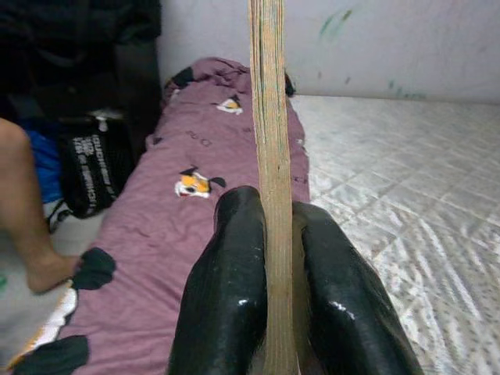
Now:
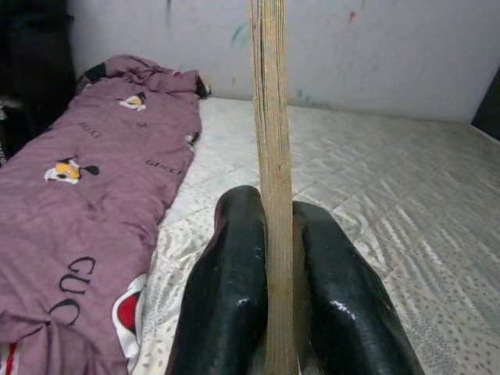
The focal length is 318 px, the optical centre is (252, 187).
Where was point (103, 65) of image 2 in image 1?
[190, 69]
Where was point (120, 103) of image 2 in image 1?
[218, 108]
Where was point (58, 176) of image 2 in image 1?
[187, 190]
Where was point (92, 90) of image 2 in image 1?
[183, 95]
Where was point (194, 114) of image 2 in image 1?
[294, 115]
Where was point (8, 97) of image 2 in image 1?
[109, 109]
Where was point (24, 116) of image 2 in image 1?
[124, 127]
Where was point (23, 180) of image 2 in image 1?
[156, 196]
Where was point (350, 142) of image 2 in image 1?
[465, 137]
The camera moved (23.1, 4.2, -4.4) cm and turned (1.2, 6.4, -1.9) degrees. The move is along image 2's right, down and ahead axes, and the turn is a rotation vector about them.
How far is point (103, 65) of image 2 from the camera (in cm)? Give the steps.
Same point in image 1: (190, 69)
Lens distortion: small
Without the rotation = (190, 69) rotated by (-1.2, -6.4, 1.9) degrees = (157, 71)
Shift in x = 157 - 103 = 54 px
Pixels from centre = 157 - 252 = -95 px
Depth = (focal length * move right - pixels from centre * move ahead) / shift = (318 * 23.1 - (-95) * (-4.4)) / 54 = (7345.8 - 418) / 54 = 6927.8 / 54 = 128.3 cm
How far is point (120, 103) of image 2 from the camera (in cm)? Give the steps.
Same point in image 1: (218, 108)
Lens distortion: small
Without the rotation = (218, 108) rotated by (-1.2, -6.4, 1.9) degrees = (184, 112)
Shift in x = 184 - 120 = 64 px
Pixels from centre = 184 - 252 = -68 px
Depth = (focal length * move right - pixels from centre * move ahead) / shift = (318 * 23.1 - (-68) * (-4.4)) / 64 = (7345.8 - 299.2) / 64 = 7046.6 / 64 = 110.1 cm
